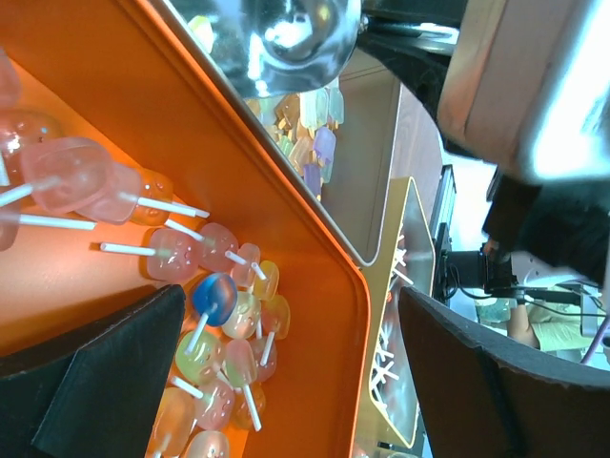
Q: What's the range from the camera to point (23, 272)? Tell me briefly.
A: Approximately 10.6 centimeters.
Q: how far point (478, 93) from point (561, 47)
Tell me briefly.
A: It comes to 1.5 centimeters.
Q: What's the camera depth reading for point (10, 149)? Tell me briefly.
A: 9.8 centimeters, roughly.
Q: Find which of point (286, 34) and point (561, 47) lies farther from the camera. Tell me briefly.
A: Point (286, 34) is deeper.
Q: Is point (62, 116) in excess of 20 centimeters from the lens?
A: nope
Q: Need depth of point (119, 170) from the camera. Tell me briefly.
A: Depth: 12.1 centimeters.
